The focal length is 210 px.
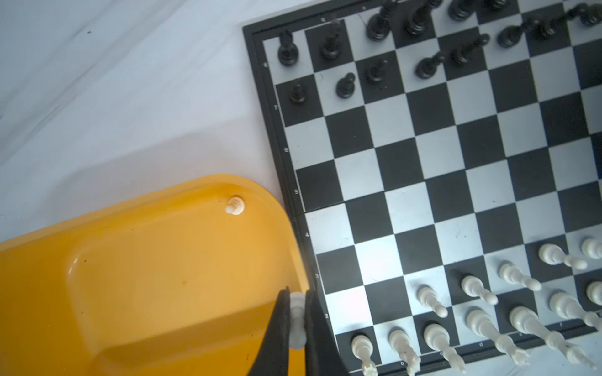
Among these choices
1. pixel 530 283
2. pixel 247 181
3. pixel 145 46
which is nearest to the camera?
pixel 247 181

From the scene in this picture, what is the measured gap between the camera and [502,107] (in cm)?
18.0

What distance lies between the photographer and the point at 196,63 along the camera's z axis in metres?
0.20

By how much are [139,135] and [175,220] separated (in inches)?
3.41

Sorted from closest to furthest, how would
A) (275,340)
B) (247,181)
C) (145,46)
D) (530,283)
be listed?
(275,340) < (247,181) < (530,283) < (145,46)

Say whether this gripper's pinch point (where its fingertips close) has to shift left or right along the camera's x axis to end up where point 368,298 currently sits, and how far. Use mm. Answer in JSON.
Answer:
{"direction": "right", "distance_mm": 64}

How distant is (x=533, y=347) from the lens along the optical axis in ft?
0.61

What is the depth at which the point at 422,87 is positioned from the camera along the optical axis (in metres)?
0.18

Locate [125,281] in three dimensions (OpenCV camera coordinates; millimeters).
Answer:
(-172, 93, 211)

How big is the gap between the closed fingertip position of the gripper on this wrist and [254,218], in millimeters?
119

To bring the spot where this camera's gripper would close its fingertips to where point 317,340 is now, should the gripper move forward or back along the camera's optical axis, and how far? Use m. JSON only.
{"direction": "back", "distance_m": 0.028}

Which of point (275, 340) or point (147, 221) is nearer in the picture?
point (275, 340)

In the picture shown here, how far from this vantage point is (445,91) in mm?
180

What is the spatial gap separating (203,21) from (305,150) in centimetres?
15.5

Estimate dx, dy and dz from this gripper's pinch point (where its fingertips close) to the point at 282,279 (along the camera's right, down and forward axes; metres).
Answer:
(-0.014, 0.037, 0.112)

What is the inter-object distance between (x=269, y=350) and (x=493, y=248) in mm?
217

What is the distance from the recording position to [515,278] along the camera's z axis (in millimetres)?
174

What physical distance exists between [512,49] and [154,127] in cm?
32.7

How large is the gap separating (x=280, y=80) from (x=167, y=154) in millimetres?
129

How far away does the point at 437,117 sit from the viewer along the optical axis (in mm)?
181

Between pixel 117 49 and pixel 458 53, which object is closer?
pixel 458 53

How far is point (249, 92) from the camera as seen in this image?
20.4 cm

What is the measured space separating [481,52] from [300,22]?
155 mm

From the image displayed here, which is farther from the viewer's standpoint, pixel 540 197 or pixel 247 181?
pixel 540 197

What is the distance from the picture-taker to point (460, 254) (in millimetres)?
185

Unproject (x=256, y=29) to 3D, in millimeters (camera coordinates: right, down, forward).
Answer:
(-35, -123, 180)

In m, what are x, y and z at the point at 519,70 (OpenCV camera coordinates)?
(0.187, -0.089, 0.178)
